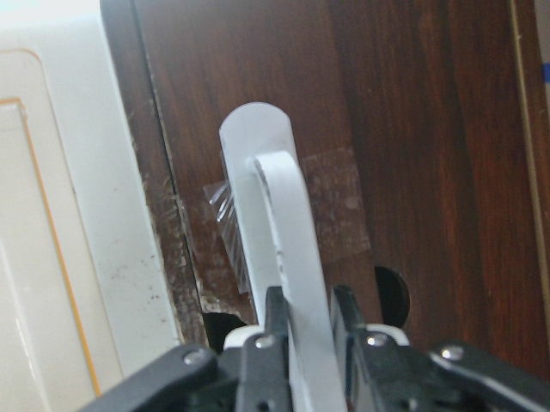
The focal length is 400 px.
the depth at the surface at x=516, y=99? Tell me briefly.
Answer:
Looks like 20 cm.
distance camera the surface at x=37, y=354
Tell me briefly.
Answer:
17 cm.
depth from camera for the surface at x=27, y=326
Tell me briefly.
Answer:
Approximately 17 cm.
What is the depth value of the surface at x=324, y=53? Tell me briefly.
Answer:
That's 18 cm.
